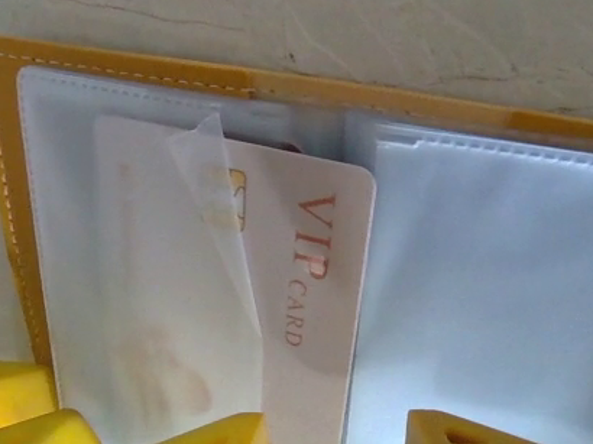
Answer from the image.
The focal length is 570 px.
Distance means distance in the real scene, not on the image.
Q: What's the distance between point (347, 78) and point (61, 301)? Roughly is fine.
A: Approximately 3 in
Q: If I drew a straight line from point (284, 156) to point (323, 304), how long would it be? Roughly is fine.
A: Approximately 1 in
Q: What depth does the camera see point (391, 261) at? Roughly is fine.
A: Approximately 4 in
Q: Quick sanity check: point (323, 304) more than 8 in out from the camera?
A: No
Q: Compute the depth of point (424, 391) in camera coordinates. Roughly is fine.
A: Approximately 4 in
